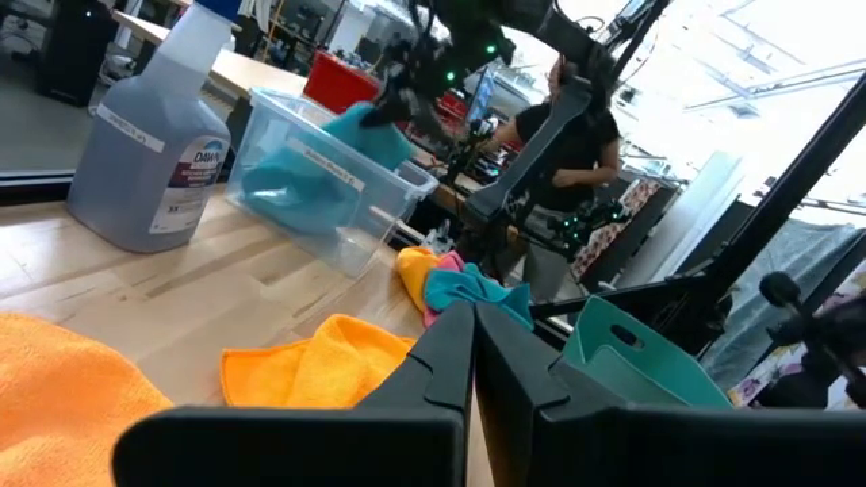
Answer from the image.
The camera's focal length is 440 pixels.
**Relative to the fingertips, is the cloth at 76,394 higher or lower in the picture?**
lower

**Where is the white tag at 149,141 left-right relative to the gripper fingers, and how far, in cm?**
24.5 left

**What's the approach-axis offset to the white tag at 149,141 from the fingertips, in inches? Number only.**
10.4

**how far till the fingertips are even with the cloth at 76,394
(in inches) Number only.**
3.9

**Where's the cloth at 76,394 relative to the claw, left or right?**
left

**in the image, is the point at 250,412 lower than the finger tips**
yes

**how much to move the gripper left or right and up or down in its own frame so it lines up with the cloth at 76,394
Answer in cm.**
21.0 left, 10.3 down

